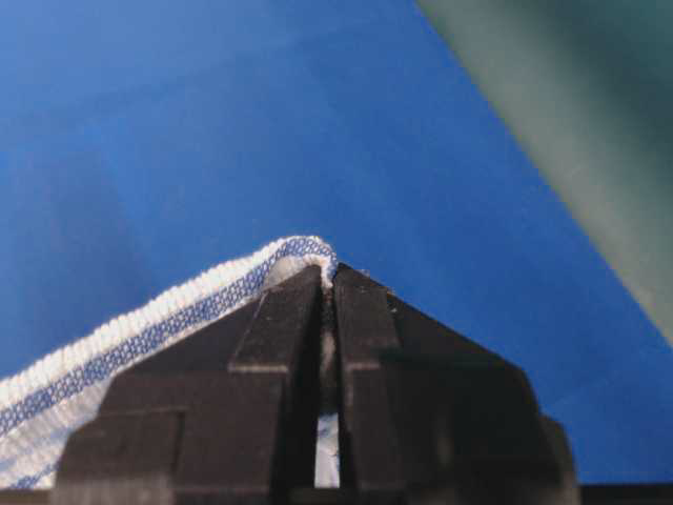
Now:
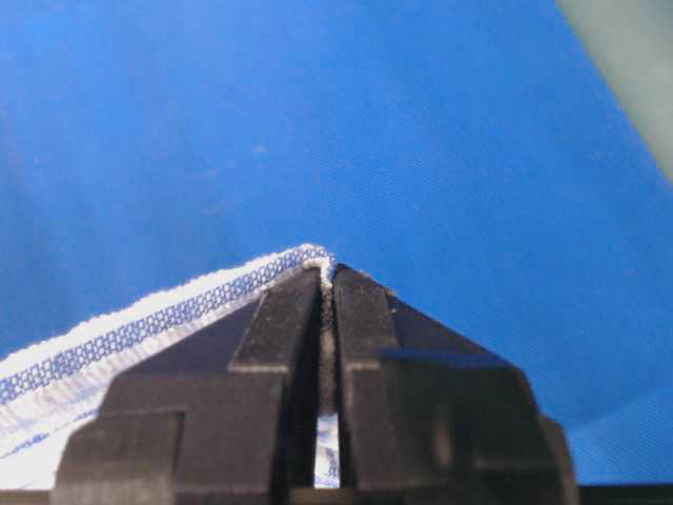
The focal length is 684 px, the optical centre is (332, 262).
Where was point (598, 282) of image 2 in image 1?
[533, 280]
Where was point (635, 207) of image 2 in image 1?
[560, 223]
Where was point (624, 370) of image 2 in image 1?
[557, 346]
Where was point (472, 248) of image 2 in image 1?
[430, 258]
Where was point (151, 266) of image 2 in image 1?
[171, 280]
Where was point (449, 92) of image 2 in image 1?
[406, 141]
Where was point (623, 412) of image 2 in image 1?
[558, 379]
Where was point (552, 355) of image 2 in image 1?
[498, 336]
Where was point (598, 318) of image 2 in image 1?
[534, 307]
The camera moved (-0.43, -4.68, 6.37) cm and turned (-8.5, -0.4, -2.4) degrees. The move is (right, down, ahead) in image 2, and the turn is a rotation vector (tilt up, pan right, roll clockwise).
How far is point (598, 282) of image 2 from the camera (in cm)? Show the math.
Same point in image 1: (533, 280)
Lens distortion: small
With the camera's turn undone = (533, 280) rotated by (8.5, 0.4, 2.4) degrees = (541, 187)
Parallax in y = 187 - 282 = -95 px
Pixels from centre = 187 - 262 = -75 px
Depth = (focal length · move down - pixels from centre · move ahead) / parallax = (684 · (-4.68) - (-75) · 6.37) / (-95) = (-3201.12 - (-477.75)) / (-95) = -2723.37 / (-95) = 28.7 cm
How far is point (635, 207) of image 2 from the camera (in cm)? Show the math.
Same point in image 1: (560, 223)
Lens distortion: small
With the camera's turn undone = (560, 223) rotated by (8.5, 0.4, 2.4) degrees = (573, 129)
Parallax in y = 129 - 207 = -78 px
Pixels from centre = 129 - 262 = -133 px
Depth = (focal length · move down - pixels from centre · move ahead) / parallax = (684 · (-4.68) - (-133) · 6.37) / (-78) = (-3201.12 - (-847.21)) / (-78) = -2353.91 / (-78) = 30.2 cm
